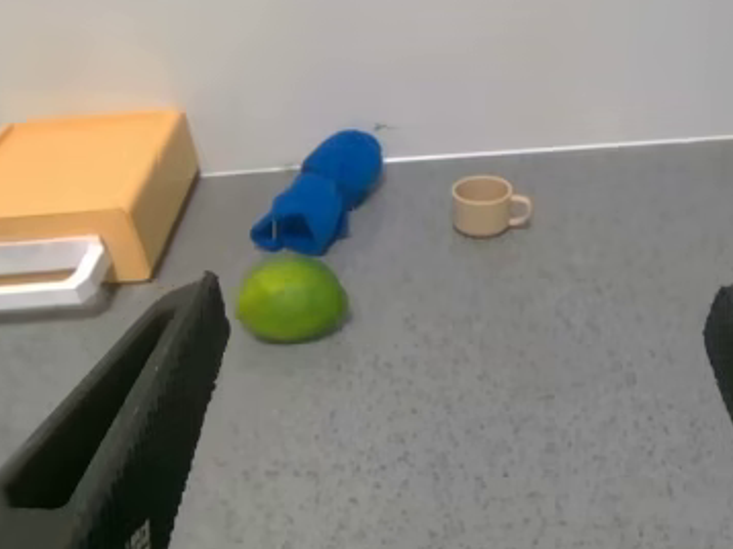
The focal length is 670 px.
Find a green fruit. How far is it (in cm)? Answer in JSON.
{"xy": [289, 296], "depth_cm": 49.2}
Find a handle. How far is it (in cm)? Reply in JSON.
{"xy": [31, 257], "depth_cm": 56.6}
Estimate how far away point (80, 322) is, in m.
0.56
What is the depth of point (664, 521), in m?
0.39
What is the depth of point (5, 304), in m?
0.54
